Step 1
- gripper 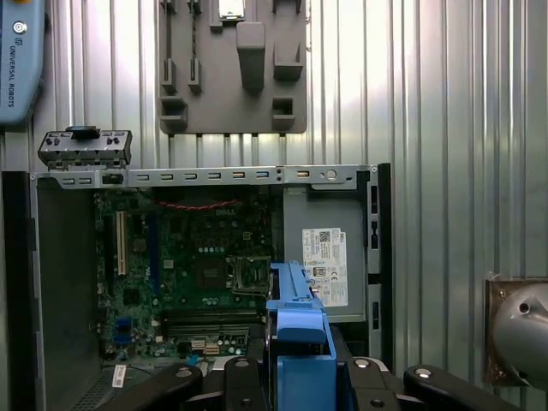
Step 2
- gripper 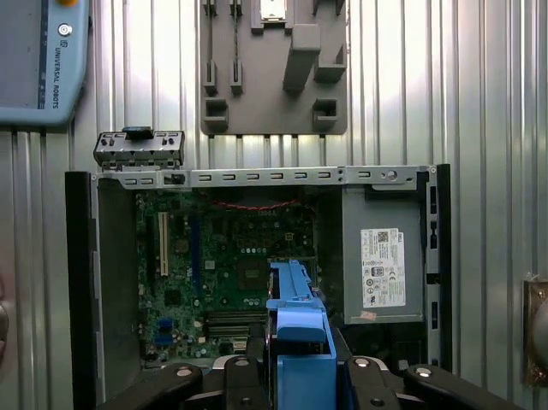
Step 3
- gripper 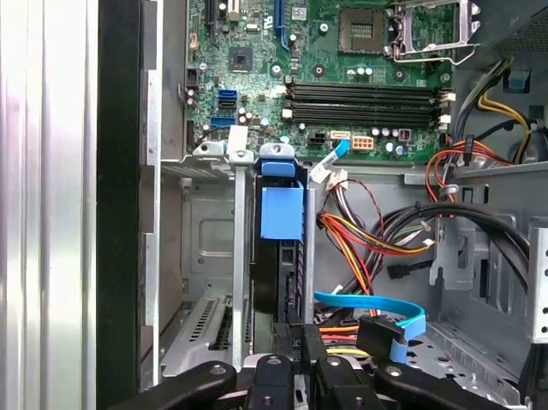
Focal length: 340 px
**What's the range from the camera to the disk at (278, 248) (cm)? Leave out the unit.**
17.7

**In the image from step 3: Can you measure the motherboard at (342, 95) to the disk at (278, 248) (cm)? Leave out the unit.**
18.8

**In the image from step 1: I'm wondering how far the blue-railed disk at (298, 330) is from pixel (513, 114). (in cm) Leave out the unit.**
55.1

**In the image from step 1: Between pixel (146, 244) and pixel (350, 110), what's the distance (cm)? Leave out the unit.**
34.5

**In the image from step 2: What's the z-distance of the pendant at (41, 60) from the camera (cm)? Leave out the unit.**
44.4

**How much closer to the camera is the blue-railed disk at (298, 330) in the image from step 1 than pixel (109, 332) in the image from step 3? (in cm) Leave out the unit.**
3.4

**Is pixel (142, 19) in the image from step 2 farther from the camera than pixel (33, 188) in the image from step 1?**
Yes.

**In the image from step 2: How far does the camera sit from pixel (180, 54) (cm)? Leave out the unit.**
48.2

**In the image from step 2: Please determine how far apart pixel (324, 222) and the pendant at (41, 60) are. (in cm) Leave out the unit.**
42.9

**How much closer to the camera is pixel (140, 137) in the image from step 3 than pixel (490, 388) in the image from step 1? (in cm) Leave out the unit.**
35.3

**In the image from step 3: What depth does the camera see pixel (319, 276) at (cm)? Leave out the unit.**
32.9

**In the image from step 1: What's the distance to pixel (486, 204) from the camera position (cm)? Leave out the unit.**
50.2

